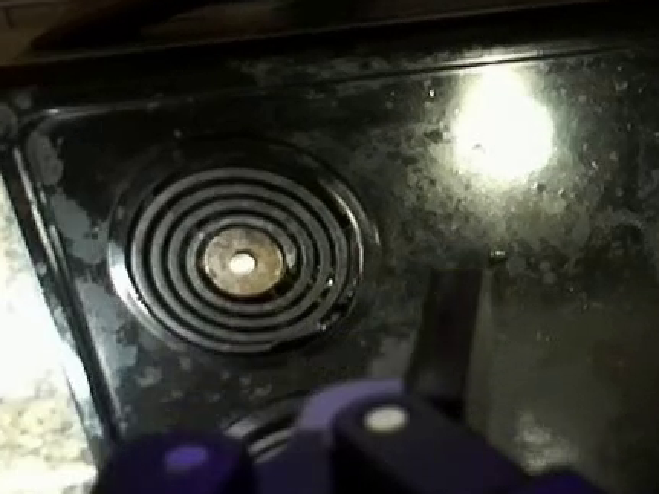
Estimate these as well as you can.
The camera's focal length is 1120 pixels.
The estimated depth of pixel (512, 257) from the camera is 82.0cm.
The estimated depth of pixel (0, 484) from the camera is 100.3cm.
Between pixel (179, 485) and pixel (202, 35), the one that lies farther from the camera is pixel (202, 35).
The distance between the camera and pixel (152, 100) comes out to 79.0cm.
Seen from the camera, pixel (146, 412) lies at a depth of 89.9cm.
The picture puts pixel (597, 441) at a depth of 88.5cm.
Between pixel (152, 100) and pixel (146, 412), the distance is 24.7cm.
